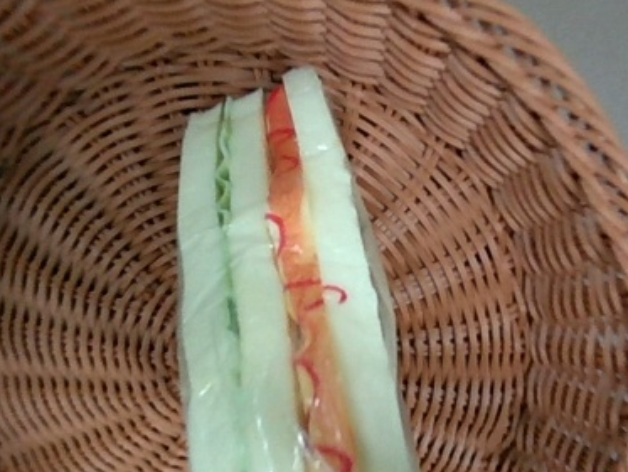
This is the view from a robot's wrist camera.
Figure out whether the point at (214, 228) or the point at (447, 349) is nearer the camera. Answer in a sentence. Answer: In the comparison between the point at (447, 349) and the point at (214, 228), the closer to the camera is the point at (214, 228).
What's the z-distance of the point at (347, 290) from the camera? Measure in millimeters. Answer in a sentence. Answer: The estimated depth of the point at (347, 290) from the camera is 161 mm.
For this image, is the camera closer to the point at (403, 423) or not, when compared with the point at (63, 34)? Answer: Yep.
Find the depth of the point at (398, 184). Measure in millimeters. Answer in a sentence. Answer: Measured from the camera, the point at (398, 184) is 236 mm away.
